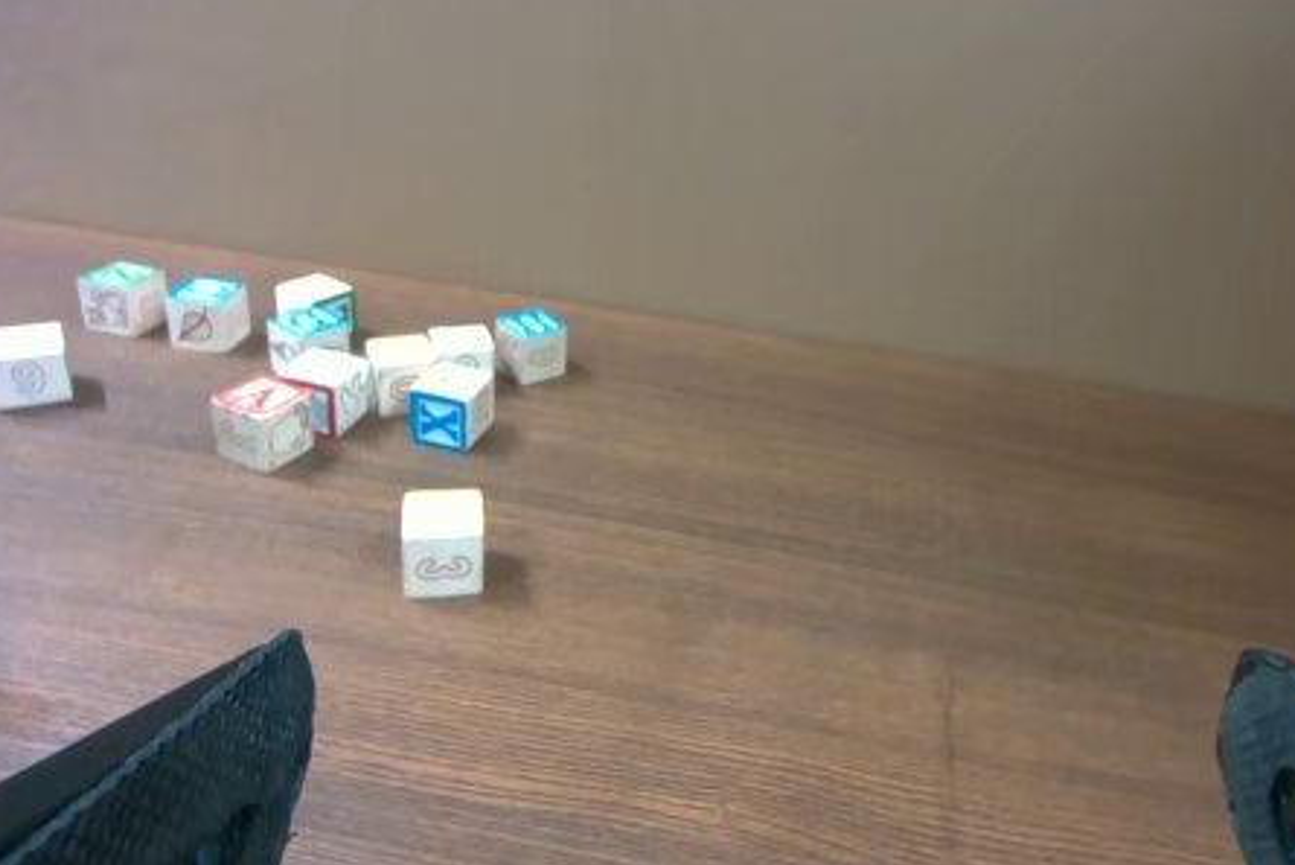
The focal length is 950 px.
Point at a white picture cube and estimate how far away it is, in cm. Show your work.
Location: (24, 350)
Endpoints: (19, 327), (30, 404)
Size in the image = √((30 - 19)² + (404 - 327)²) = 78 px
Actual size ≈ 3.7 cm
Depth = focal length · actual size / size in the image = 950 · 3.7 / 78 = 45.1 cm
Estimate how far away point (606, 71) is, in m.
0.581
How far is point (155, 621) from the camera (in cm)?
33.6
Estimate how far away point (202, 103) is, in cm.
60.5
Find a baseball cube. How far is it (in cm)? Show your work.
Location: (210, 318)
Endpoints: (208, 278), (208, 350)
Size in the image = 350 - 278 = 72 px
Actual size ≈ 4.0 cm
Depth = focal length · actual size / size in the image = 950 · 4.0 / 72 = 52.8 cm
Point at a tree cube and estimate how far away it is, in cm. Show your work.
Location: (263, 409)
Endpoints: (257, 377), (269, 469)
Size in the image = √((269 - 257)² + (469 - 377)²) = 93 px
Actual size ≈ 4.3 cm
Depth = focal length · actual size / size in the image = 950 · 4.3 / 93 = 43.9 cm
